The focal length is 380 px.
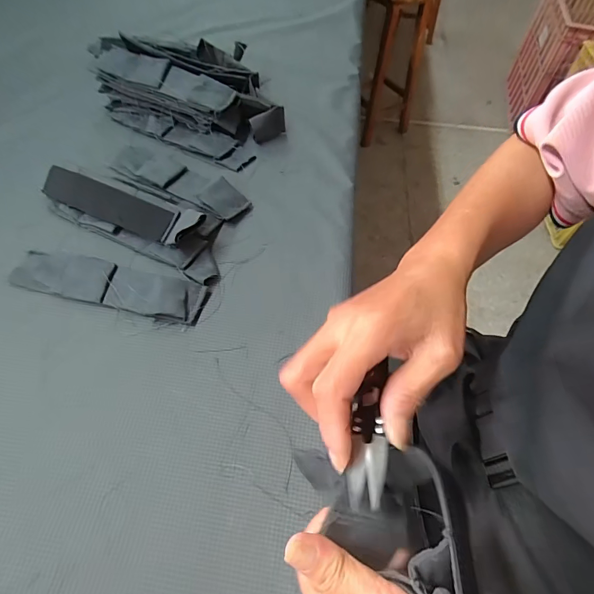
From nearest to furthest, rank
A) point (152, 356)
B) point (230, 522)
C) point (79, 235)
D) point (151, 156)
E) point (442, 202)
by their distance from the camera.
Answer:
point (230, 522)
point (152, 356)
point (79, 235)
point (151, 156)
point (442, 202)

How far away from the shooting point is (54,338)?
0.372 m

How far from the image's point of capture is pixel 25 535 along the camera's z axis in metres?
0.278

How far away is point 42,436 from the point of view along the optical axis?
0.317 m

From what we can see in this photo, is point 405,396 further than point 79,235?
No

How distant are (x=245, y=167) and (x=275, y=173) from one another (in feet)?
0.140

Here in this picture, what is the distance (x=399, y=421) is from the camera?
19.5 centimetres

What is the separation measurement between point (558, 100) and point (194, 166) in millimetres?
412

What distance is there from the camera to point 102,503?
29.1cm

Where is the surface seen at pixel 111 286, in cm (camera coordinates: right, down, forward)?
(-19.2, -1.0, 39.5)

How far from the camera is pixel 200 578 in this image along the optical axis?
265 mm

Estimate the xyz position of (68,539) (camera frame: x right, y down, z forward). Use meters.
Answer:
(-0.167, 0.177, 0.277)

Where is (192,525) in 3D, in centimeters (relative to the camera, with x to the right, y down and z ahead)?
(-7.8, 17.1, 28.5)

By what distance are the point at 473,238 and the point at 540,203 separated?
108 millimetres

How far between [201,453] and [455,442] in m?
0.200

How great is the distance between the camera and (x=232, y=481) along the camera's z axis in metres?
0.302

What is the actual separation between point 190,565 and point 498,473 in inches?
8.83

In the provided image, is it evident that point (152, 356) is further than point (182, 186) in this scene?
No

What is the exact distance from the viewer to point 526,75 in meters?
1.821

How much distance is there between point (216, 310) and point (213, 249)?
8.4cm

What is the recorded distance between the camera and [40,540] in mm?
277

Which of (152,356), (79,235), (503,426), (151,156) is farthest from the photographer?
(151,156)

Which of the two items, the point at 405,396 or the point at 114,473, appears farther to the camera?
the point at 114,473
